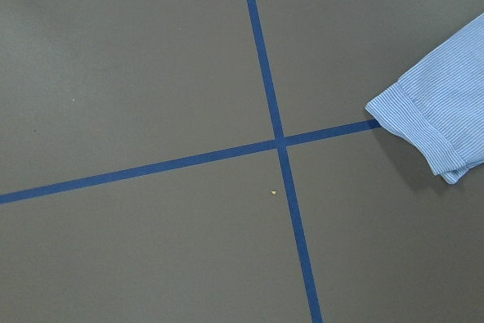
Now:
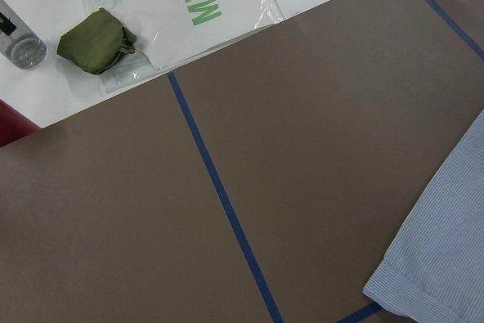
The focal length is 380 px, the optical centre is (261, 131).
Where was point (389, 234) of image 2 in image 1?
[411, 61]
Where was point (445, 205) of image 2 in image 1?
[480, 48]
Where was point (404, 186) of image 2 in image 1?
[444, 18]
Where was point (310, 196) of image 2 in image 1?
[340, 6]
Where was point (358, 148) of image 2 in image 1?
out of view
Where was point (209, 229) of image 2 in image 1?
[227, 14]
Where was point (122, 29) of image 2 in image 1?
out of view
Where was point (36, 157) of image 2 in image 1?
out of view
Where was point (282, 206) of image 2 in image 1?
[308, 9]
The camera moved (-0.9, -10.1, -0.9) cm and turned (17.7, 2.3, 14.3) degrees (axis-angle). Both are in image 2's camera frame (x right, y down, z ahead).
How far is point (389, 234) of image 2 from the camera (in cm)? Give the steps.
Same point in image 1: (411, 61)
Lens distortion: small
Corrected for the turn = (411, 61) rotated by (-17.7, -2.3, -14.3) degrees = (384, 147)
Shift in y = 147 - 234 = -87 px
Pixels from centre = 147 - 131 = 16 px
Depth = (focal length × move down - pixels from centre × move ahead) / shift = (380 × (-10.1) - 16 × (-0.9)) / (-87) = (-3838 - (-14.4)) / (-87) = -3823.6 / (-87) = 43.9 cm
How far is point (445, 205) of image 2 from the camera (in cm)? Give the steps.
Same point in image 1: (480, 48)
Lens distortion: small
Corrected for the turn = (480, 48) rotated by (-17.7, -2.3, -14.3) degrees = (441, 119)
Shift in y = 119 - 205 = -86 px
Pixels from centre = 119 - 131 = -12 px
Depth = (focal length × move down - pixels from centre × move ahead) / shift = (380 × (-10.1) - (-12) × (-0.9)) / (-86) = (-3838 - 10.8) / (-86) = -3848.8 / (-86) = 44.8 cm
